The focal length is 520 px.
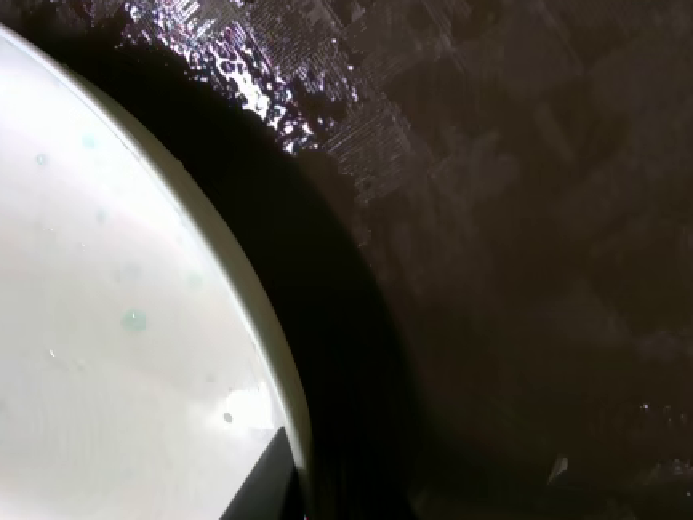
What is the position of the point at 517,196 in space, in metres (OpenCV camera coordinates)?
(0.026, -0.010, 0.079)

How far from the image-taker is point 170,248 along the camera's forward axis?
96 mm

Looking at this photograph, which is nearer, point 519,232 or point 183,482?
point 519,232

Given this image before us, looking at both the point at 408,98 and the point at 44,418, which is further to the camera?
the point at 44,418

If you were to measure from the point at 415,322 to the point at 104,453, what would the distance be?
0.257 feet

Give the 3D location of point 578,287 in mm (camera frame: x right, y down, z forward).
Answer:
(35, 4, 80)

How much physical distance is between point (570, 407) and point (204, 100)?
0.08 metres

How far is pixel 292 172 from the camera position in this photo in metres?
0.09

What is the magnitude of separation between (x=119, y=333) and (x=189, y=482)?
3.5 cm

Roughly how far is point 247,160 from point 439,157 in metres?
0.03

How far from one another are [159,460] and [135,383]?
0.058ft

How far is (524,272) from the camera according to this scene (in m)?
0.08

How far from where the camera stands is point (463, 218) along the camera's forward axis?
3.25 inches

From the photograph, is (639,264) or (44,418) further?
(44,418)

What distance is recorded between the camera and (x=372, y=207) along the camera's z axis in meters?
0.09

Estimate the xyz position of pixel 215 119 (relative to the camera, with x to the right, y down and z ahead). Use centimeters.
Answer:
(-2.4, -2.5, 9.2)

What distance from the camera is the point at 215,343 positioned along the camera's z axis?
9.8 cm

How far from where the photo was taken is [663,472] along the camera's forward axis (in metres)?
0.08

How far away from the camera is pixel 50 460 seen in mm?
122

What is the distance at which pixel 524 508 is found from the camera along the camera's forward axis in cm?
9.1

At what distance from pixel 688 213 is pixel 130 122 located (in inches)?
3.49
